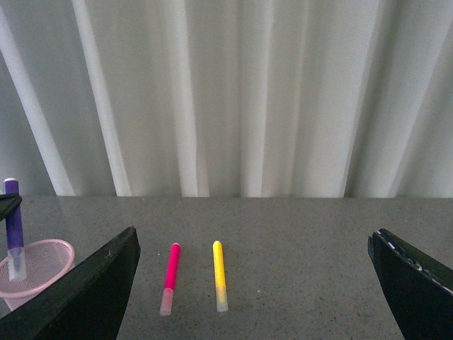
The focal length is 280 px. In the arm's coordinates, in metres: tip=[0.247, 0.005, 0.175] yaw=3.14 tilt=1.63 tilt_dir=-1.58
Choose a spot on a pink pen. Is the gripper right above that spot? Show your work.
Pink pen: at (170, 277)
Where the gripper would land: below the image
Gap right in the image ~ -0.105 m
Gap up in the image ~ 0.242 m
Image right, in the arm's axes = (cos(yaw), sin(yaw)) = (cos(3.14), sin(3.14)) = (-1.000, 0.002)
Image up, in the arm's axes = (-sin(yaw), cos(yaw)) = (-0.002, -1.000)
Move = gap right * image right + gap up * image up = -0.105 * (-1.000, 0.002) + 0.242 * (-0.002, -1.000) = (0.105, -0.242) m
Goal = tip + move = (0.247, 0.005) + (0.105, -0.242) = (0.352, -0.237) m
Length of the move = sqrt(0.105**2 + (-0.242)**2) = 0.264 m
Lined up (within 0.02 m)? 0.264 >= 0.02, so no
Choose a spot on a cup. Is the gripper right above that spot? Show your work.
Cup: at (35, 268)
Where the gripper would land: below the image
Gap right in the image ~ -0.272 m
Gap up in the image ~ 0.199 m
Image right, in the arm's axes = (cos(yaw), sin(yaw)) = (cos(3.14), sin(3.14)) = (-1.000, 0.002)
Image up, in the arm's axes = (-sin(yaw), cos(yaw)) = (-0.002, -1.000)
Move = gap right * image right + gap up * image up = -0.272 * (-1.000, 0.002) + 0.199 * (-0.002, -1.000) = (0.272, -0.200) m
Goal = tip + move = (0.247, 0.005) + (0.272, -0.200) = (0.519, -0.195) m
Length of the move = sqrt(0.272**2 + (-0.200)**2) = 0.338 m
Lined up (within 0.02 m)? 0.338 >= 0.02, so no
